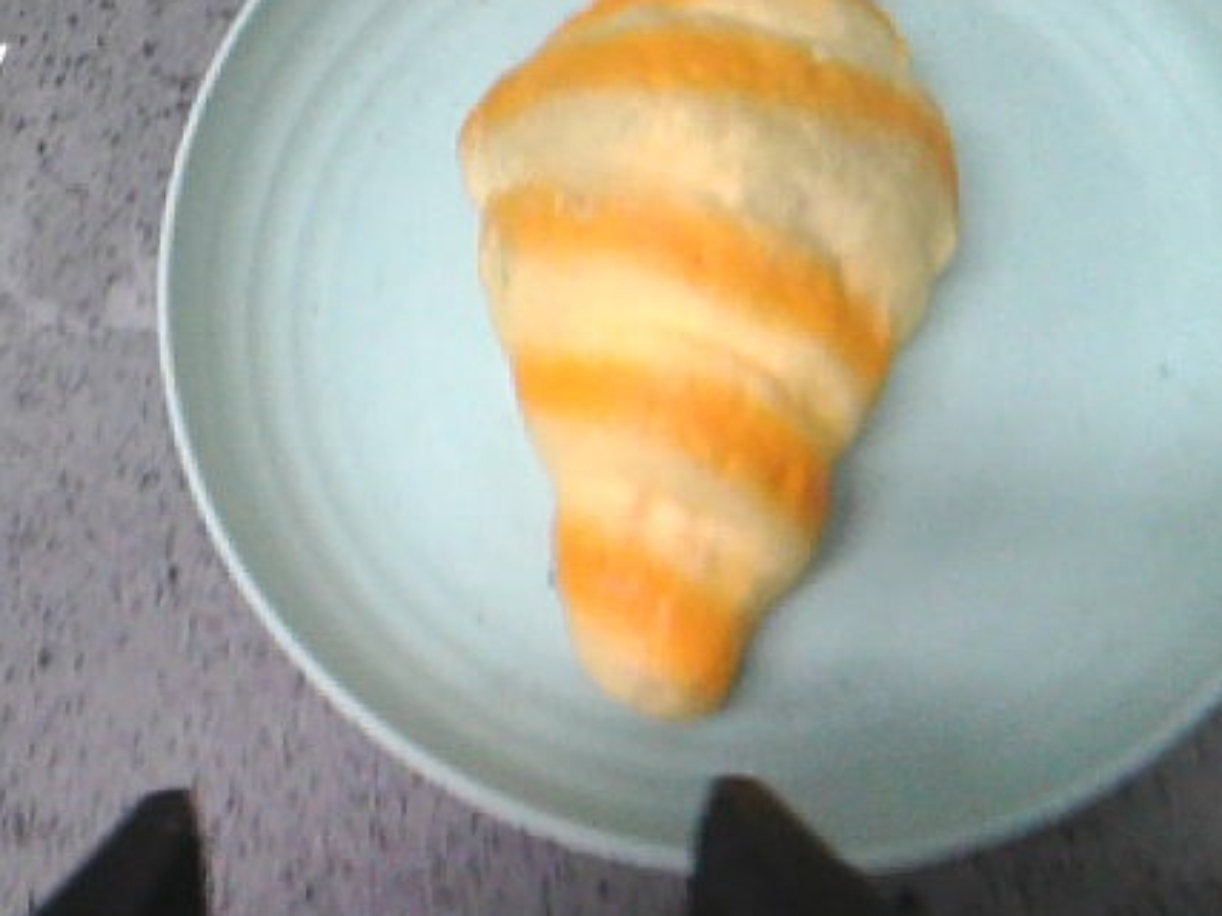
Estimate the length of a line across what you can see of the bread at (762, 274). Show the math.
Physical size ≈ 7.7 cm
Opposite edges: (503, 339), (955, 227)
Size in the image = sqrt((955 - 503)^2 + (339 - 227)^2) = 466 px
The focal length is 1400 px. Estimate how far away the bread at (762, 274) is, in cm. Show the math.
Distance = focal length * physical size / size in the image = 1400 * 7.7 / 466 = 23.1 cm
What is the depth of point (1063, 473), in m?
0.244
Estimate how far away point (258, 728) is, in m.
0.250
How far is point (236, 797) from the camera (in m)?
0.247
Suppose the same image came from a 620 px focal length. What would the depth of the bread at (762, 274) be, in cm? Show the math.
Distance = focal length * physical size / size in the image = 620 * 7.7 / 466 = 10.2 cm
